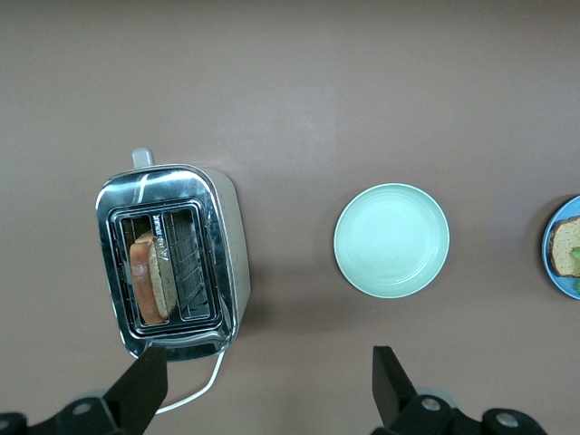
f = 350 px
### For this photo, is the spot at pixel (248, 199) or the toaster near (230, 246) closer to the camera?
toaster near (230, 246)

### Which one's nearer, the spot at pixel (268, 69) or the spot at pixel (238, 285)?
spot at pixel (238, 285)

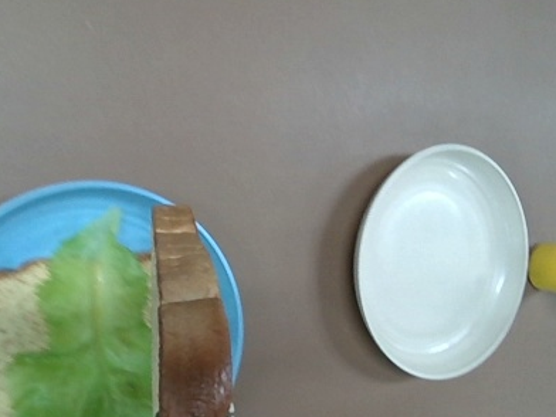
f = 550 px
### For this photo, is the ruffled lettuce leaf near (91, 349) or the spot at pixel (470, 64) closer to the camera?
ruffled lettuce leaf near (91, 349)

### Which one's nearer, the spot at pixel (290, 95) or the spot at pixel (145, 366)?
spot at pixel (145, 366)

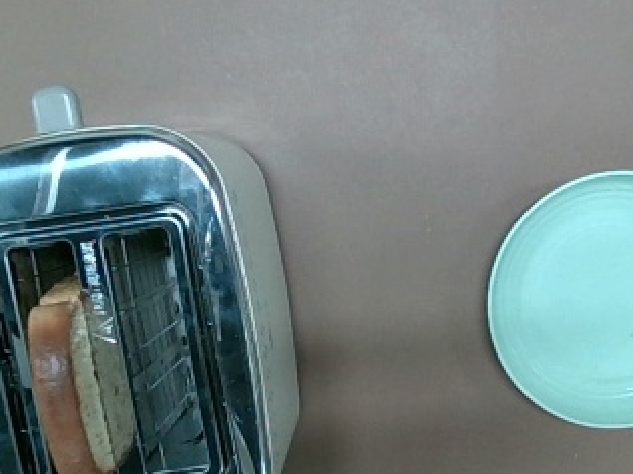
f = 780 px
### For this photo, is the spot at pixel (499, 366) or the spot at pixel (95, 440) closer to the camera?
spot at pixel (95, 440)

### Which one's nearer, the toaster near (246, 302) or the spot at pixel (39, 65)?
toaster near (246, 302)

